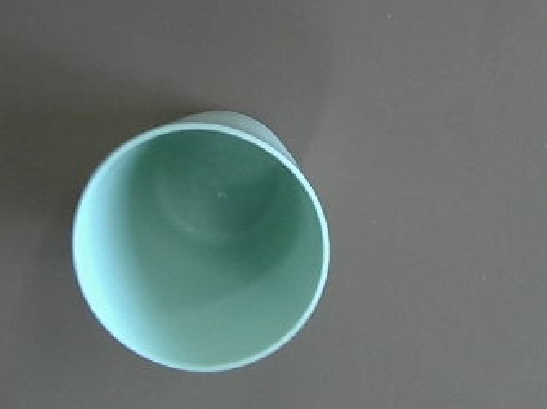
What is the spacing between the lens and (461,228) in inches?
11.94

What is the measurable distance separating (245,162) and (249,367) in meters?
0.09

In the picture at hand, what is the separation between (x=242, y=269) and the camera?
0.927ft

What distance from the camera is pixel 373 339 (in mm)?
321

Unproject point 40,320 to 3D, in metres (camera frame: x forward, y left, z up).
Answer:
(0.321, 0.095, -0.047)

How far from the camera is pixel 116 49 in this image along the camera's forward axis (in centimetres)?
28.2

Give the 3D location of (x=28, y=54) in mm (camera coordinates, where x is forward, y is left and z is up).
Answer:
(284, 90, 56)

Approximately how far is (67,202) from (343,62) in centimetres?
12.1

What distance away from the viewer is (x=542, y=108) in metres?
0.28

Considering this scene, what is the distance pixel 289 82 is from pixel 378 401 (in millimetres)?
145

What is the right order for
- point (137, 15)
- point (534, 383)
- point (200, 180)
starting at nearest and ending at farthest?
point (137, 15), point (200, 180), point (534, 383)

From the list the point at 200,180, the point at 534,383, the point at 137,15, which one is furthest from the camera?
the point at 534,383

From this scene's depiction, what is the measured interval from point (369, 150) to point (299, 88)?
37 mm

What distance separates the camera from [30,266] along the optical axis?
1.027 ft

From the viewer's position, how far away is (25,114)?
292 mm

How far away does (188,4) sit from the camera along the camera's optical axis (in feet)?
0.90

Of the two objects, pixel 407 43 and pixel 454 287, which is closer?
pixel 407 43

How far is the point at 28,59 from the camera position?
284 millimetres

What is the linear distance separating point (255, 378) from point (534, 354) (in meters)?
0.12

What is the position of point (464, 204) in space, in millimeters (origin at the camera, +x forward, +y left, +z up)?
(300, -77, 0)

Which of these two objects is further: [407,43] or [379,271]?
[379,271]

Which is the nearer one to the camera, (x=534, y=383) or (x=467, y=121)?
(x=467, y=121)

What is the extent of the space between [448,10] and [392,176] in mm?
68
